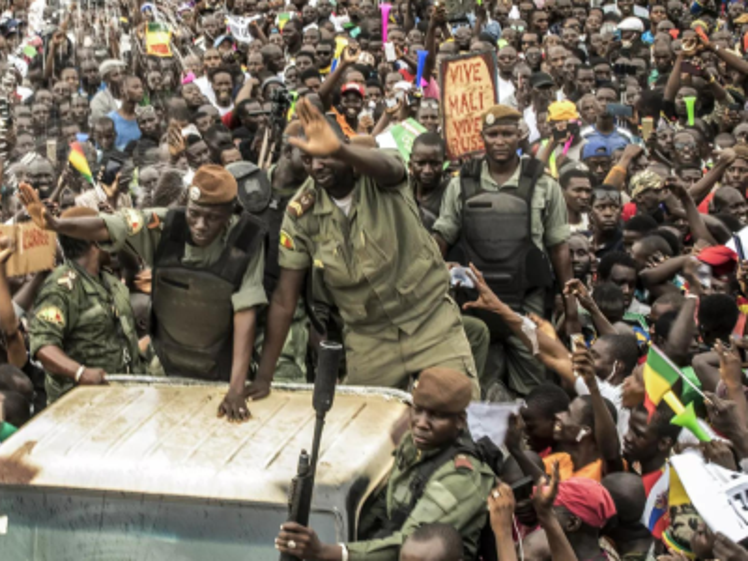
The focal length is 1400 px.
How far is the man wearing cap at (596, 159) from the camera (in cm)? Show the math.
Edges: (597, 139), (597, 184)
Real span ≈ 35.3 cm
Span in the image = 184 − 139 = 45 px
Depth = focal length × real span ÷ span in the image = 1400 × 35.3 ÷ 45 = 1098.2 cm
